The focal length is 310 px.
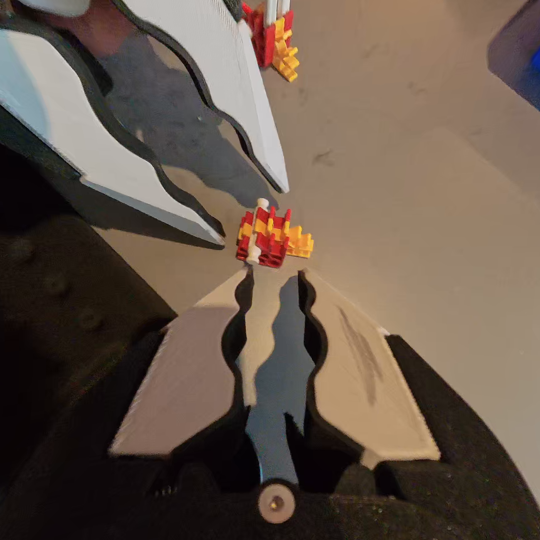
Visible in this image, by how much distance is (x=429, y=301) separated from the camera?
0.540 ft

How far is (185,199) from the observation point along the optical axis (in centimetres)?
14.3

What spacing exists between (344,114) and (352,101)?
10 millimetres

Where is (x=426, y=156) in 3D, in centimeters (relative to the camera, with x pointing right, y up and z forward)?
(9.2, 6.4, 18.7)

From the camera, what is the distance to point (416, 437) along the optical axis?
0.061 m

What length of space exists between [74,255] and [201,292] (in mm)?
58

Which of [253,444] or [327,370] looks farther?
[253,444]

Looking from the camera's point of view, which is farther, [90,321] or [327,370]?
[90,321]

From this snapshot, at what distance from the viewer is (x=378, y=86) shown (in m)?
0.197

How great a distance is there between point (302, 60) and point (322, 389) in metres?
0.197

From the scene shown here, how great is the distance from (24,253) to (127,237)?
0.143 feet

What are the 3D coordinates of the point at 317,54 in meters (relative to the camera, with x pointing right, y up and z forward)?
(0.029, 0.126, 0.201)

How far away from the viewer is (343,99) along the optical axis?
0.637 feet

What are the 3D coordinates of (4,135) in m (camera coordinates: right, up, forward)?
(-0.085, 0.042, 0.109)

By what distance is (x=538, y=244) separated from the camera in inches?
6.90

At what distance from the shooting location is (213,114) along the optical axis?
188mm

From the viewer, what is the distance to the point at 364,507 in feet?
0.151

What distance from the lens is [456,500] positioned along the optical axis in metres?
0.050

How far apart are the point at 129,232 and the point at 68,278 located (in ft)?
0.127

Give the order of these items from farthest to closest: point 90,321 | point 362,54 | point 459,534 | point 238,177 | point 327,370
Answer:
point 362,54 > point 238,177 > point 90,321 > point 327,370 > point 459,534

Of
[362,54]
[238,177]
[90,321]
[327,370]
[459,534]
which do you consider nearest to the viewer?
[459,534]

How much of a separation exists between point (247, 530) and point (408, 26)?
26.6cm

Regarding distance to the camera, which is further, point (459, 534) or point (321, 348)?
point (321, 348)
